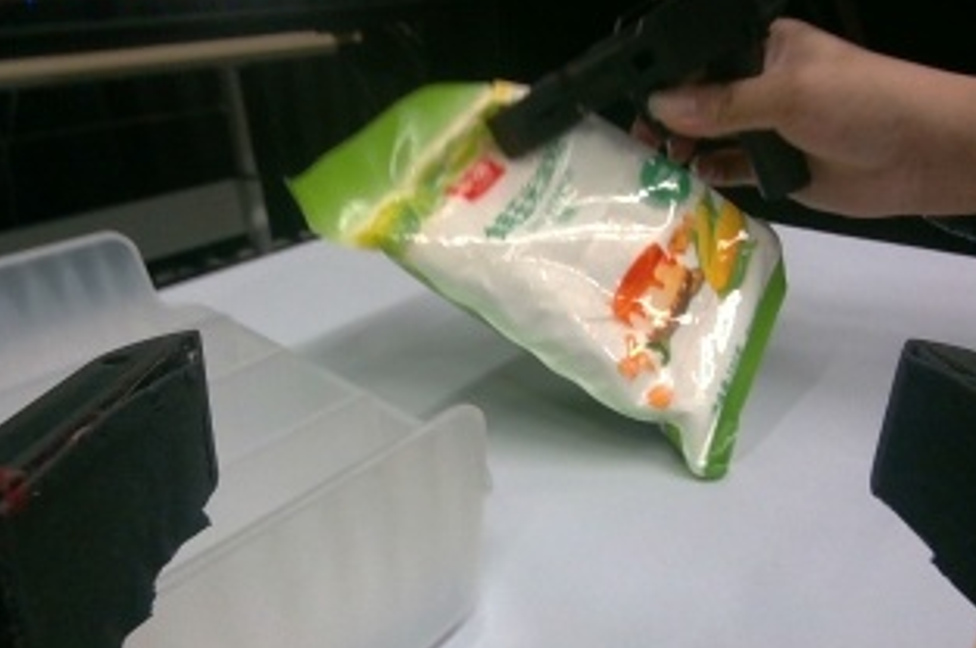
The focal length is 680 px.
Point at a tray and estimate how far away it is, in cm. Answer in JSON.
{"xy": [288, 478], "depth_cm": 27.1}
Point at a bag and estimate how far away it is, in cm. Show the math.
Location: (569, 257)
Opposite edges: (375, 121), (755, 365)
Apparent size = √((755 - 375)² + (365 - 121)²) = 452 px
Physical size ≈ 21.1 cm
Distance from the camera = focal length × physical size / apparent size = 680 × 21.1 / 452 = 31.7 cm
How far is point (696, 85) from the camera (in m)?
0.295
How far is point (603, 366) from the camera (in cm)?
28.8
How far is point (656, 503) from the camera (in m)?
0.272
